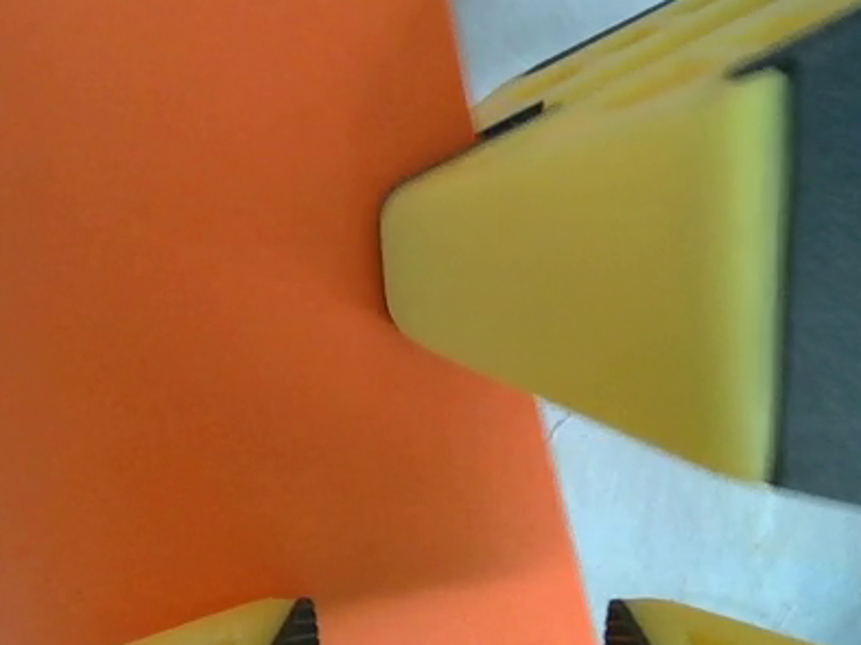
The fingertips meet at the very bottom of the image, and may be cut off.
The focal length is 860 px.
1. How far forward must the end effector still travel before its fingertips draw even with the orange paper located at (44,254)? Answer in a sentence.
The gripper's remaining advance to be level with the orange paper located at (44,254) is 0.6 in.
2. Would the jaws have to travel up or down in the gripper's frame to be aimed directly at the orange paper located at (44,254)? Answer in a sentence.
In gripper coordinates, the vertical direction toward the orange paper located at (44,254) is up.
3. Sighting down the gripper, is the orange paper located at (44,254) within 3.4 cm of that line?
no
